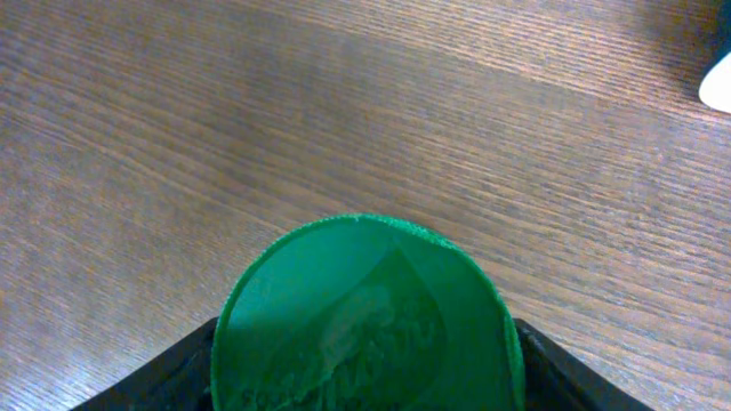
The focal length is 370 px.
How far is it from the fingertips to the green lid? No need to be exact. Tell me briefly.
The gap from the gripper tips to the green lid is around 2 centimeters.

